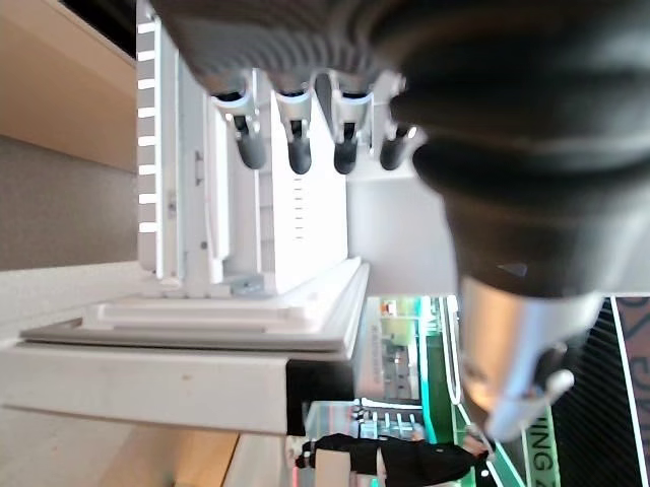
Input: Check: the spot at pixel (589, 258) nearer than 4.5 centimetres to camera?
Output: No.
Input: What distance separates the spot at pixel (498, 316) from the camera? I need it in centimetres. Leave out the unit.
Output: 7.7
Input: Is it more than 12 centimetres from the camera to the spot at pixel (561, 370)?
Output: No.
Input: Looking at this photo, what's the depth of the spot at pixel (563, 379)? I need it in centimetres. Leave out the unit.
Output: 8.8
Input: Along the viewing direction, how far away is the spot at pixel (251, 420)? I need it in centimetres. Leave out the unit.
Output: 15.7
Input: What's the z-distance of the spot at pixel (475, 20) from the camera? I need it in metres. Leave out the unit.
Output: 0.047
